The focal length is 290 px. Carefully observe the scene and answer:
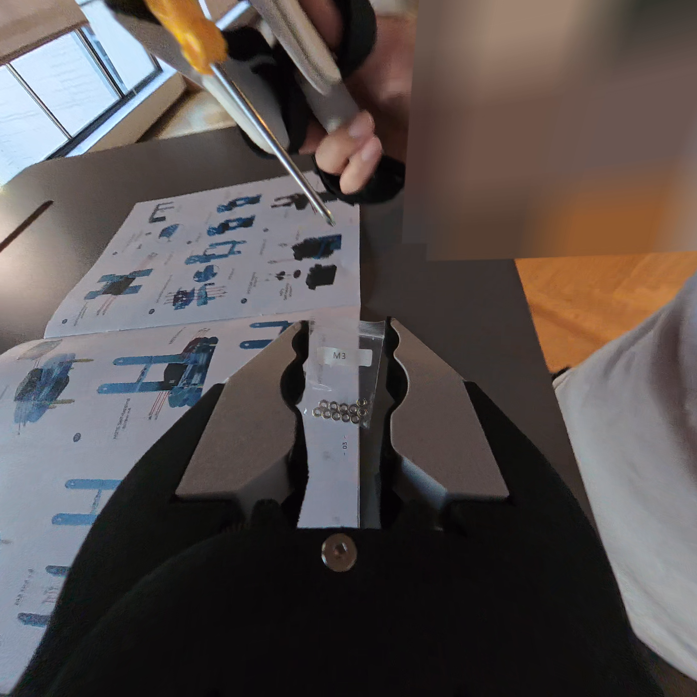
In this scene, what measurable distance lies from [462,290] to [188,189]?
368 mm

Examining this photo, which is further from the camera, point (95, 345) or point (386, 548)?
point (95, 345)

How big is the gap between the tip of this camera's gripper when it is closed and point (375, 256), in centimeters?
11.6

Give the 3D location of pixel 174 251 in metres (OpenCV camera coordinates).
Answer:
(-0.181, -0.101, 0.304)

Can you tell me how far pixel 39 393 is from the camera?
0.207m

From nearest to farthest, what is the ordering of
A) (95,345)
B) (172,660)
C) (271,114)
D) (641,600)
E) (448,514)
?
1. (172,660)
2. (448,514)
3. (271,114)
4. (95,345)
5. (641,600)

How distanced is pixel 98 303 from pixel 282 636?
33.4 cm

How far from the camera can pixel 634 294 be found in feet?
4.795

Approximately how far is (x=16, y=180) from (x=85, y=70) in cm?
488.8

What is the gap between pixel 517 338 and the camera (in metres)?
0.184

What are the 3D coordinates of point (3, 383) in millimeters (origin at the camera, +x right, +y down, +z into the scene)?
(-254, 26, 215)

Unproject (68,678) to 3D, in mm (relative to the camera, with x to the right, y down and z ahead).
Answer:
(-37, 43, 38)

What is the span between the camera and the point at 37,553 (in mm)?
161

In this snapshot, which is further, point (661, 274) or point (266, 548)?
point (661, 274)

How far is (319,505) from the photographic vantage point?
0.498ft

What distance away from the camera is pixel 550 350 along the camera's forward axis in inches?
54.53

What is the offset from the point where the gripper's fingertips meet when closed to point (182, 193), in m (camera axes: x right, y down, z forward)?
(-0.210, -0.183, 0.219)

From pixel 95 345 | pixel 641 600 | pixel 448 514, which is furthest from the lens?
pixel 641 600

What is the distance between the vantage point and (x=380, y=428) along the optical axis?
16.8 cm

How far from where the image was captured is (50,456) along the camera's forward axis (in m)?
0.185

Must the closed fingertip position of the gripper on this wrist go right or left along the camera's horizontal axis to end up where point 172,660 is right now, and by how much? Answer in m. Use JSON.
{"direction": "left", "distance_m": 0.023}

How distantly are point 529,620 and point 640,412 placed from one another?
0.834 ft

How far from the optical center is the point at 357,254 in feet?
0.823

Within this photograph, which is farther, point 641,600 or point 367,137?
point 641,600

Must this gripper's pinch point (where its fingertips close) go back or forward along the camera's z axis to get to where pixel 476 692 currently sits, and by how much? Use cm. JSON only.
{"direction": "back", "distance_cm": 11.6}

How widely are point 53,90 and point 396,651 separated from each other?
17.291 feet

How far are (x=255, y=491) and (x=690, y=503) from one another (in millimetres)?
279
